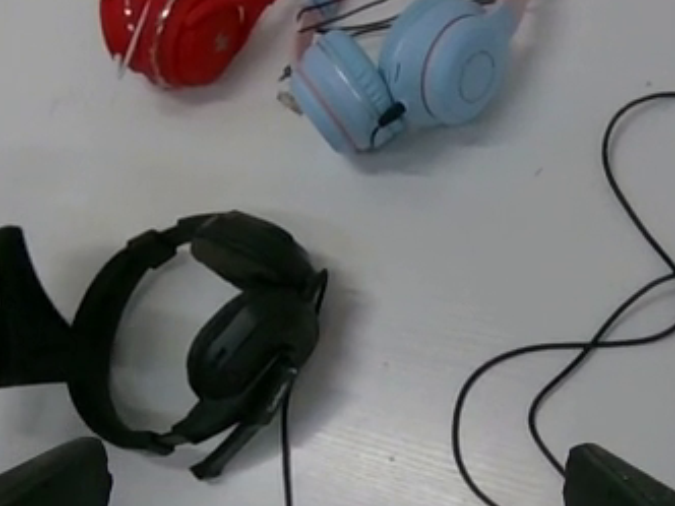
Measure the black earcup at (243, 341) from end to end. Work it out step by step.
True size ≈ 8.7 cm
Edges: (187, 368), (315, 309)
Size in pixels = sqrt((315 - 187)^2 + (368 - 309)^2) = 141 px
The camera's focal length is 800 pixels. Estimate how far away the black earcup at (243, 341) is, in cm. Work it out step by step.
Distance = focal length * true size / size in pixels = 800 * 8.7 / 141 = 49.4 cm
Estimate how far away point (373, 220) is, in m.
0.557
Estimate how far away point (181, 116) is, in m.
0.646
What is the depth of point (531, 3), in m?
0.563
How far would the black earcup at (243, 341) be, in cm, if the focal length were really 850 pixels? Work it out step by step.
Distance = focal length * true size / size in pixels = 850 * 8.7 / 141 = 52.4 cm
